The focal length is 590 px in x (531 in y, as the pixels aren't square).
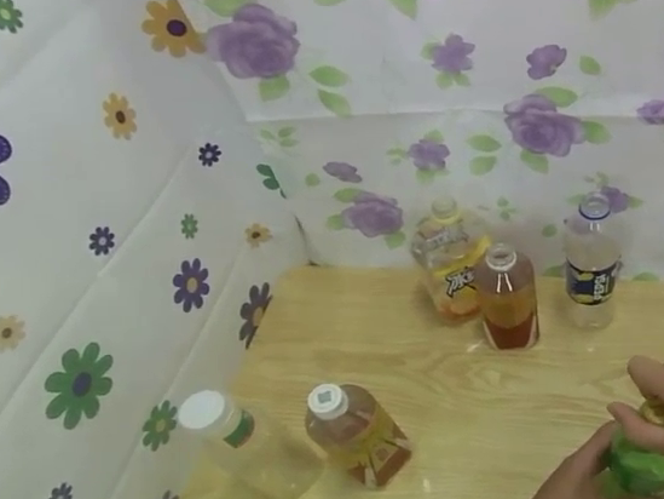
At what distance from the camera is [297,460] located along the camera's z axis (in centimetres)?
69.2

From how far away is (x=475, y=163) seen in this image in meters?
0.649

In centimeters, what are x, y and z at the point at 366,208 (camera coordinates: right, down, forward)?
(4.2, -5.6, 75.7)

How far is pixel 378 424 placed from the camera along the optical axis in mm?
561

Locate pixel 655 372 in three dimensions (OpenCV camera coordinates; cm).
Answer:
(21.0, 9.2, 35.5)

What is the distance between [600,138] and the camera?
0.566 meters

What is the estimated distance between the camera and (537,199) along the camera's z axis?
0.656 metres

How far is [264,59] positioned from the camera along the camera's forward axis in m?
0.603

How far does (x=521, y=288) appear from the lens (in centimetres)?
60.7

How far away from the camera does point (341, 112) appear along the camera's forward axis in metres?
0.633

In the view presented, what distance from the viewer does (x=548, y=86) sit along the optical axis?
54.2cm

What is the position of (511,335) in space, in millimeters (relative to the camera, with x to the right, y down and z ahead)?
(203, 112, 665)
